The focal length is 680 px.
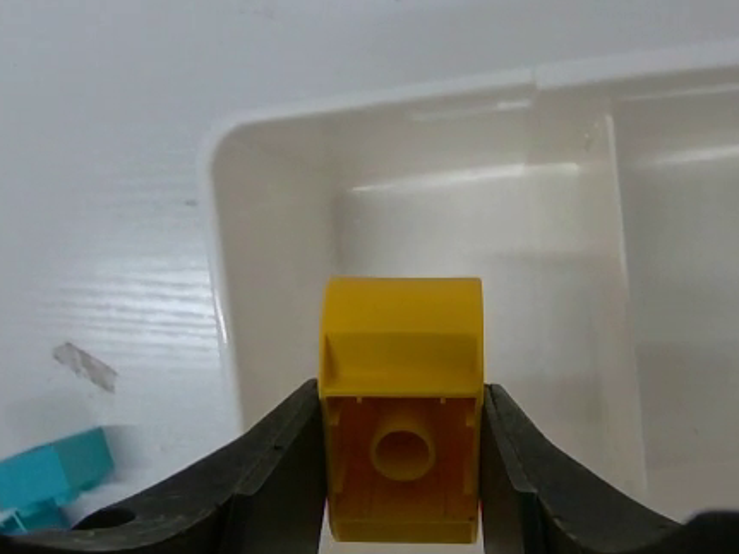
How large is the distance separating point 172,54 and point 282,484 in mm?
233

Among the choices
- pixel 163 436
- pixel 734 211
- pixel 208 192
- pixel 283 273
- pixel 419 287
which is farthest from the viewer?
pixel 163 436

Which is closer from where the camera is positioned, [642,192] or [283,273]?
[283,273]

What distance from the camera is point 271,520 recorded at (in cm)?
9.3

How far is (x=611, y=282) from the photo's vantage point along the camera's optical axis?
224mm

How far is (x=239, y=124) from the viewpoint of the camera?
0.610ft

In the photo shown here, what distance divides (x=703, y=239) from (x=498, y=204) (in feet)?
0.261

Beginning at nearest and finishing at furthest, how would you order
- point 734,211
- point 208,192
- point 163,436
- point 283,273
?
point 208,192 < point 283,273 < point 734,211 < point 163,436

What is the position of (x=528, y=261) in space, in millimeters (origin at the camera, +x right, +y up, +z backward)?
(62, 6, -259)

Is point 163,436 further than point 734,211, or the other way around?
point 163,436

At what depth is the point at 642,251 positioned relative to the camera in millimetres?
250

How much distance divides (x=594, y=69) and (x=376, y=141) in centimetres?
7.2

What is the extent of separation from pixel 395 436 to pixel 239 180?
94 mm

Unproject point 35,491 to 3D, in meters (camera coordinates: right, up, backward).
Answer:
(-0.128, -0.082, -0.264)

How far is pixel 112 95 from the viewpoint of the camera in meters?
0.291

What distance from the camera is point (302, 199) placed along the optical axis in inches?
9.32

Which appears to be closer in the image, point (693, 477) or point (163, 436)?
point (693, 477)

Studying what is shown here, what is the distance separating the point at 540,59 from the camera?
0.853ft

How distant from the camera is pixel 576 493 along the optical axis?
8.2cm

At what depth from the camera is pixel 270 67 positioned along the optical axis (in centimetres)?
27.9

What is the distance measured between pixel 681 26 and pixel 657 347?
12.3 centimetres

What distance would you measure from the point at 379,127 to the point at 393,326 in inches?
3.65

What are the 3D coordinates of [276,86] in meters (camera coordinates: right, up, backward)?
(-0.037, 0.076, -0.279)
